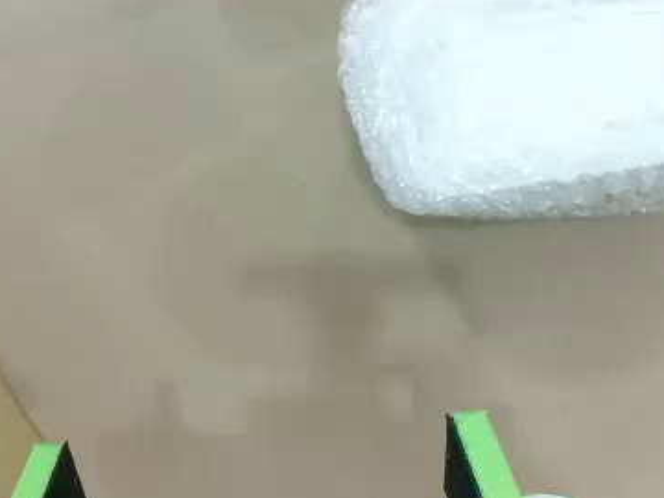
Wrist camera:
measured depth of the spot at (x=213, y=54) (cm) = 26.0
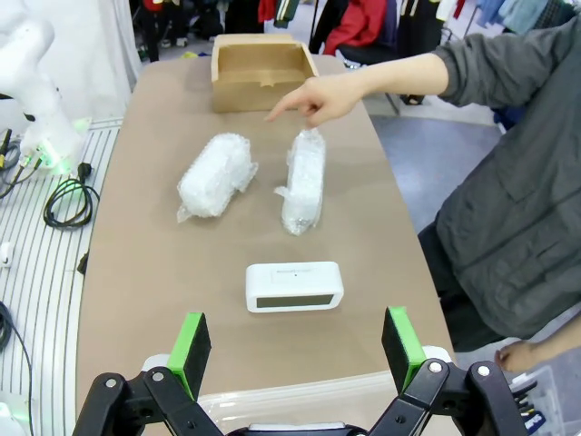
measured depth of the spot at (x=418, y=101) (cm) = 243.4
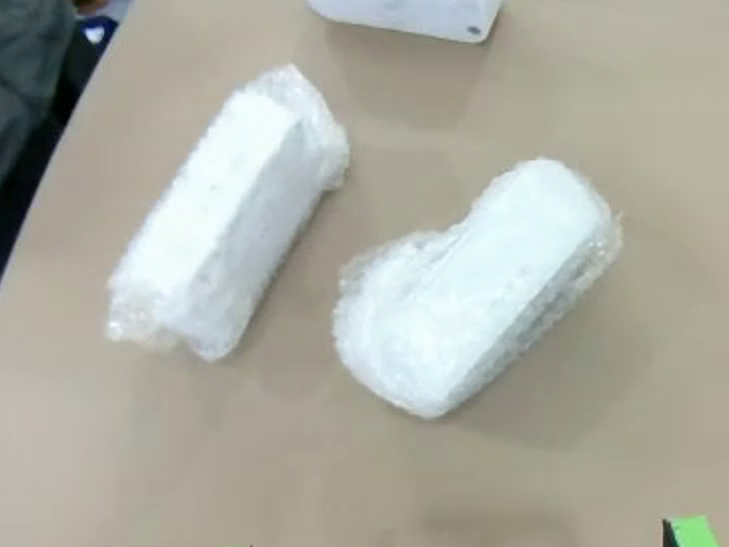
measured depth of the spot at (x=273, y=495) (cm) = 41.7
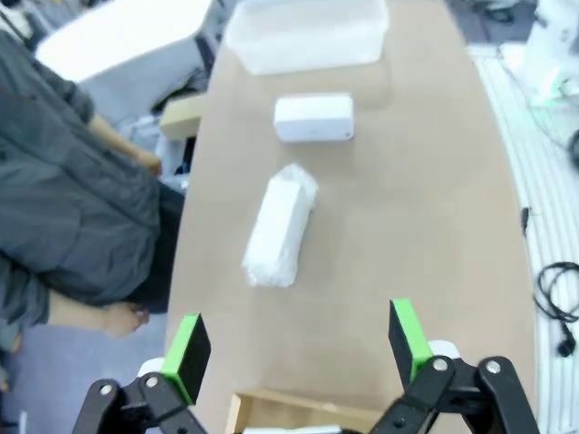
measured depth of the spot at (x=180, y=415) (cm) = 7.9
